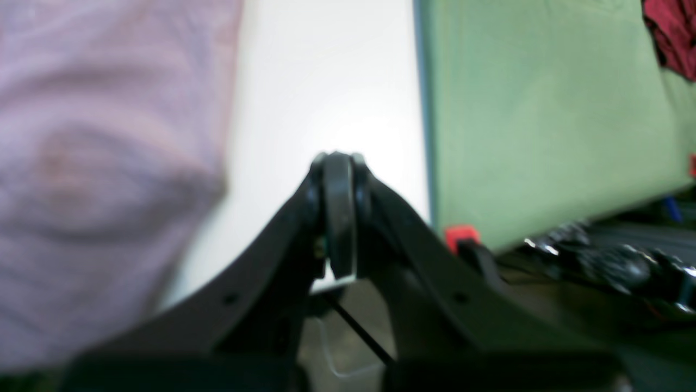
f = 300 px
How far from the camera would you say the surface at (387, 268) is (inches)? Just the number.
3.4
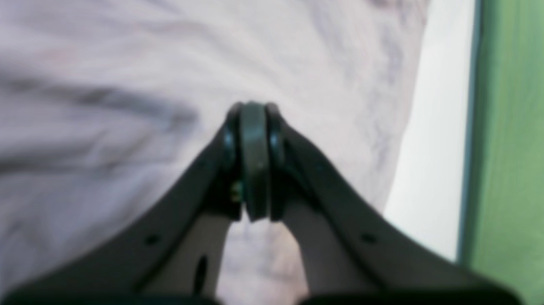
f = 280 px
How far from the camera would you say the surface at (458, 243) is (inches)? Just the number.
8.8
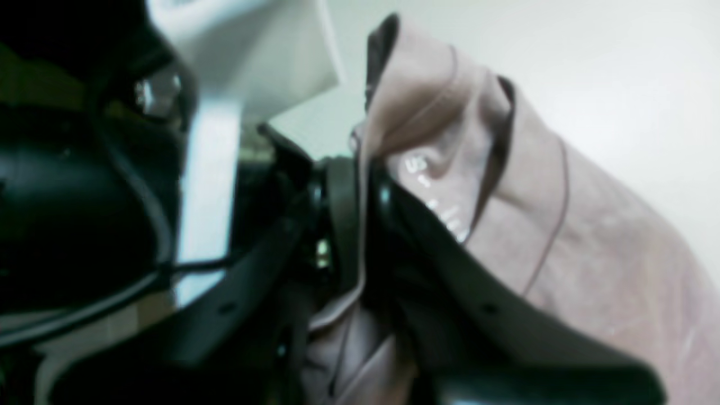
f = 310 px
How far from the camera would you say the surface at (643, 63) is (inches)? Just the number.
6.0
